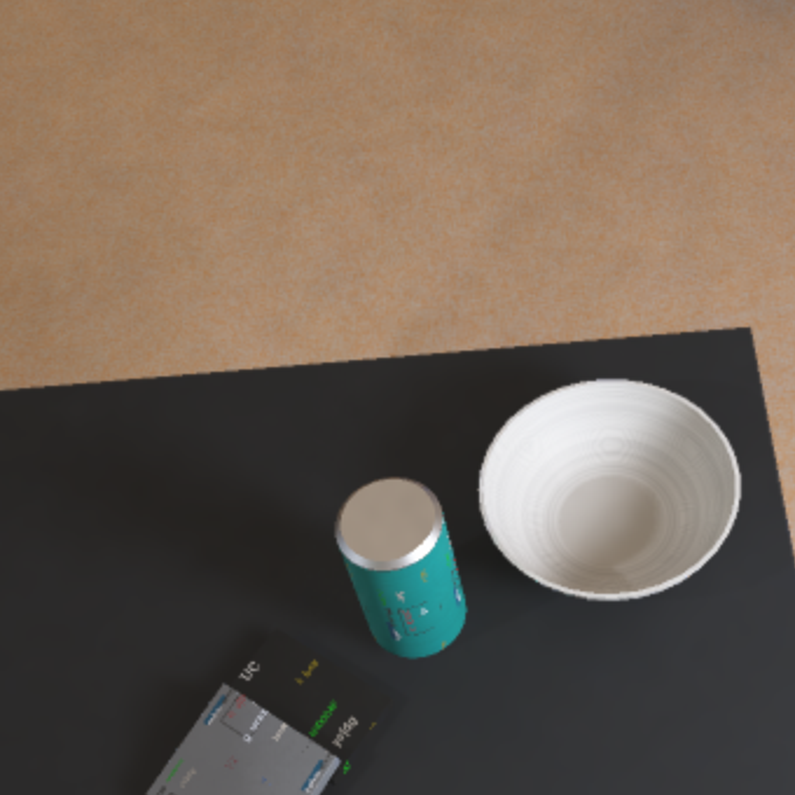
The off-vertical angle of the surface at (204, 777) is 81 degrees.
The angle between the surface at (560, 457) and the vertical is 51 degrees.
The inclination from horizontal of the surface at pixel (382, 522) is 0 degrees.
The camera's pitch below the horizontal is 51 degrees.
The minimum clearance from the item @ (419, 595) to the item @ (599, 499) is 2.9 centimetres.
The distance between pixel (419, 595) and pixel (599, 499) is 17.6 centimetres.
